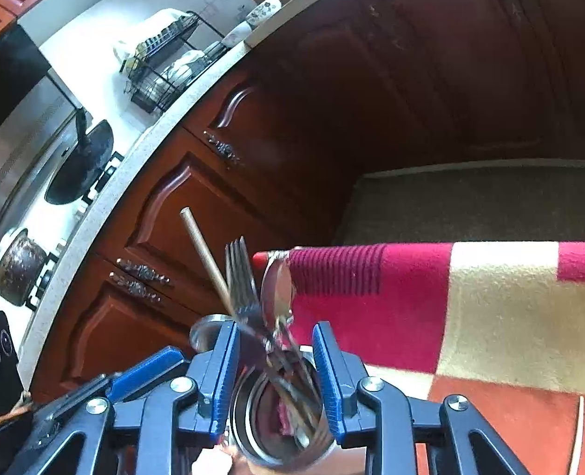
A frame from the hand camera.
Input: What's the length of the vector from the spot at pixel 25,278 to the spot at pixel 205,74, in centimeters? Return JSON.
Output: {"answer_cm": 79.2}
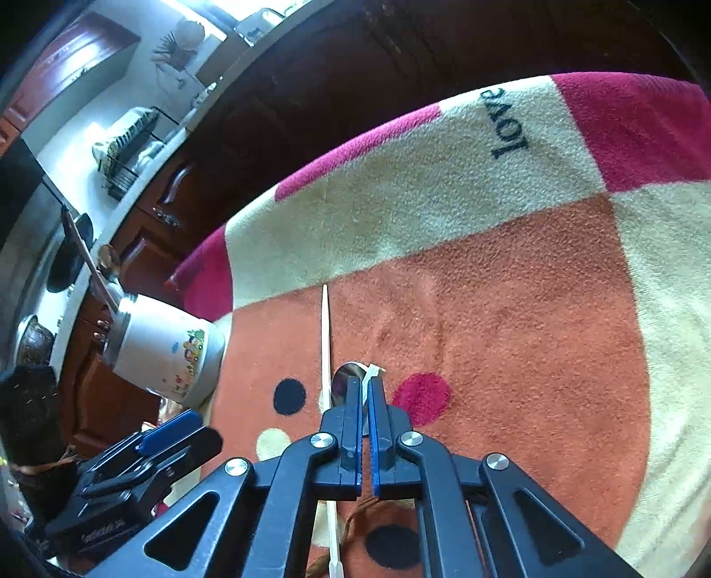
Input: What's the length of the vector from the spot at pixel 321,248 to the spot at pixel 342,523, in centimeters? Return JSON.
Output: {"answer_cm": 19.4}
